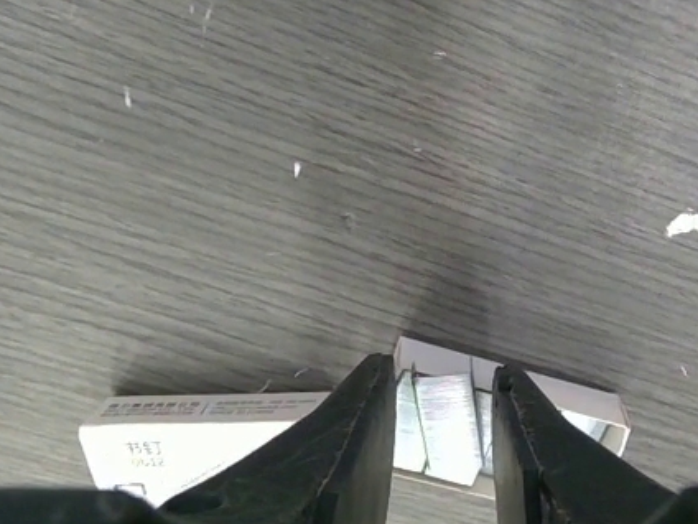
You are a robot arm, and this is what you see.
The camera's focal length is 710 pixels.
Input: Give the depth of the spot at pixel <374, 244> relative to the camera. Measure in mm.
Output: Roughly 154 mm from the viewpoint.
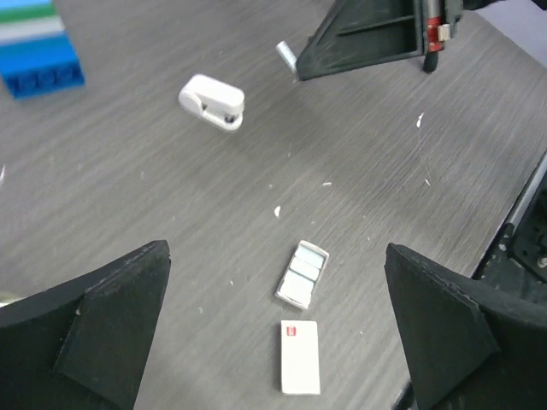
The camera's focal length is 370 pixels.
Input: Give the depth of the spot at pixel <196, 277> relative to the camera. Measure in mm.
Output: Roughly 321 mm from the viewpoint.
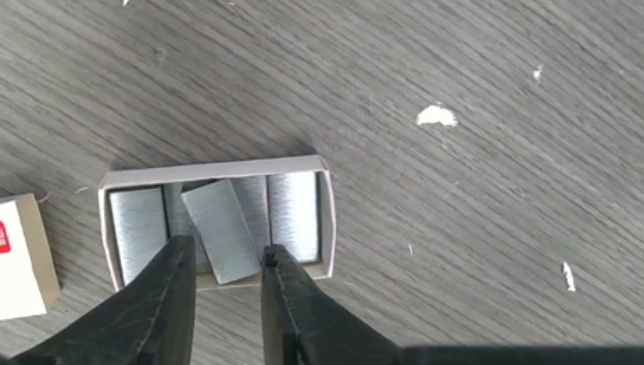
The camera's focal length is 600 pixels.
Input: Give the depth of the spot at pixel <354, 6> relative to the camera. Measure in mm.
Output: Roughly 149 mm from the viewpoint.
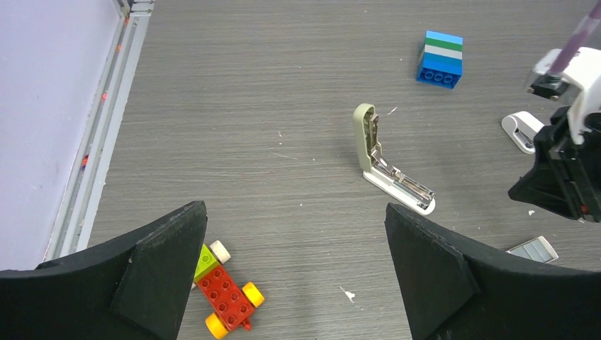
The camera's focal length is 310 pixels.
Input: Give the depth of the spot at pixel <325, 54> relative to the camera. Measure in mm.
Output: Roughly 547 mm from the viewpoint.
